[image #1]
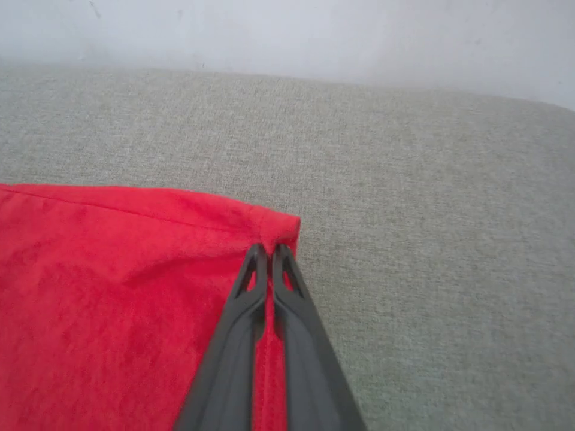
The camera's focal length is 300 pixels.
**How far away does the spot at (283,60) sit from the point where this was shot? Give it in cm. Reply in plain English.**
It's 37.8 cm away.

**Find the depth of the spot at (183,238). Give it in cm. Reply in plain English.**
I'd estimate 15.5 cm.

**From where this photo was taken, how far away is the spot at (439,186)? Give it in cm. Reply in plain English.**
The depth is 20.2 cm.

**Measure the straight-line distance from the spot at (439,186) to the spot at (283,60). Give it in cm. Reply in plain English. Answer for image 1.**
roughly 27.4 cm

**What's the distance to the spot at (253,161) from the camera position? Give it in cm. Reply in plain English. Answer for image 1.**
Depth: 20.5 cm.

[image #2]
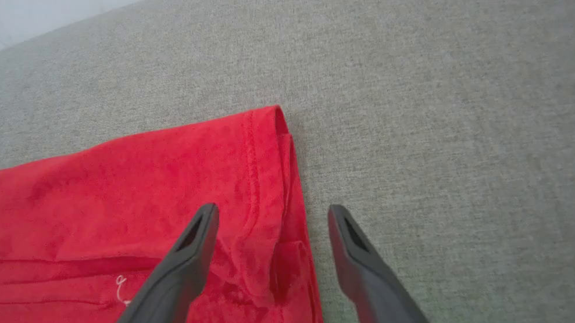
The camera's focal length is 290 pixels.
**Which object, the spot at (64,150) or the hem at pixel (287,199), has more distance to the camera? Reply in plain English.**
My answer is the spot at (64,150).

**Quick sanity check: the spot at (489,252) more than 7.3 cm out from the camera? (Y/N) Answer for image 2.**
Y

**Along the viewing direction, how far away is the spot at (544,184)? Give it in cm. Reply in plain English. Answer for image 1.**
Roughly 21.1 cm.

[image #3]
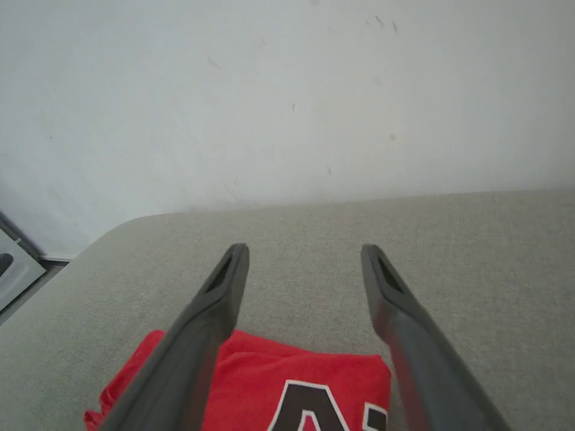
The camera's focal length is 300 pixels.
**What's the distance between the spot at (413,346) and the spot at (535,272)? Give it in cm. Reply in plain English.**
My estimate is 24.1 cm.

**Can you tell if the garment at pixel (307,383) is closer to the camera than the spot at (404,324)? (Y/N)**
N

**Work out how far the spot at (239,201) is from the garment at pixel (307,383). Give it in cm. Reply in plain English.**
My estimate is 55.5 cm.

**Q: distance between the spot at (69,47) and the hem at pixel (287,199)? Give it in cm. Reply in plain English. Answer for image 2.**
Close to 31.0 cm.

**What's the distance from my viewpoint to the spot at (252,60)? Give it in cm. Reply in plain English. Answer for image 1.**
38.1 cm or so.

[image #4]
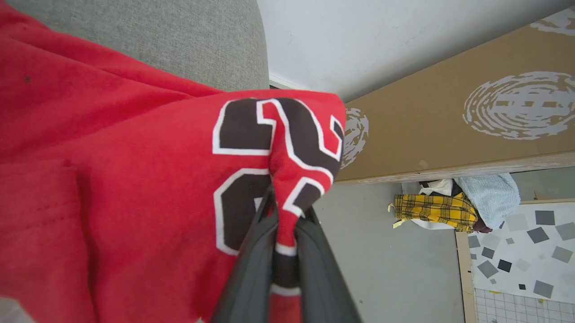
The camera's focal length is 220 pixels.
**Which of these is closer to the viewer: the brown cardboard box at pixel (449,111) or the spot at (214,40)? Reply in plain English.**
the spot at (214,40)

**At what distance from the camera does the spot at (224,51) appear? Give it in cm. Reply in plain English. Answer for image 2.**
Looks like 22.1 cm.

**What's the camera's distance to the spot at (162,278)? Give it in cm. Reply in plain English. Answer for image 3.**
I'd estimate 41.5 cm.

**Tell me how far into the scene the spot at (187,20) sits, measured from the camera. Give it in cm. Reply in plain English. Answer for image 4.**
It's roughly 18.8 cm from the lens.

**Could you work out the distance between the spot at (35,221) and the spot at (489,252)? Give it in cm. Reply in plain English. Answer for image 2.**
Best guess: 23.8 cm.

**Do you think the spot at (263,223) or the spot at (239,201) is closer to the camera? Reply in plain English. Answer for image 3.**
the spot at (263,223)

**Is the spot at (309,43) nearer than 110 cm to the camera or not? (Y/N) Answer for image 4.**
Y

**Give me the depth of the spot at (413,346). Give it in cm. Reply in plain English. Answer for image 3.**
About 6.7 cm.

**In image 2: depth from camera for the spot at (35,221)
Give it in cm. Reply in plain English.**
I'd say 15.8 cm.

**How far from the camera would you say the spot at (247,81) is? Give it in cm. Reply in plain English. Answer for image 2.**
The camera is 19.7 cm from the spot at (247,81).

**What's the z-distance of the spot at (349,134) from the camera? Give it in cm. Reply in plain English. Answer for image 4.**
Maybe 64.9 cm.

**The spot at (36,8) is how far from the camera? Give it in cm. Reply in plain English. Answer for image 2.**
The spot at (36,8) sits about 44.3 cm away.

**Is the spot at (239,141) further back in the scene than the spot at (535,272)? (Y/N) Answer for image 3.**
Y

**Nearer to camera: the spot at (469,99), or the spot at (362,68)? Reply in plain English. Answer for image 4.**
The spot at (469,99), I think.

